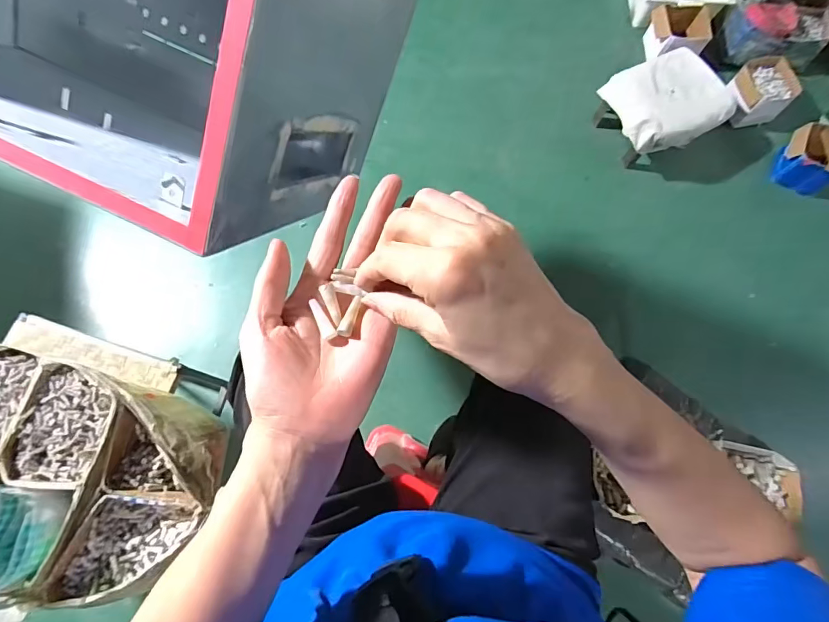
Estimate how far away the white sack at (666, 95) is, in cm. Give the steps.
Edges: (621, 133), (718, 76)
Actual size ≈ 30.3 cm
Size in pixels = sqrt((718 - 621)^2 + (133 - 76)^2) = 113 px
Focal length ≈ 450 px
Distance from the camera = focal length * actual size / size in pixels = 450 * 30.3 / 113 = 120.7 cm
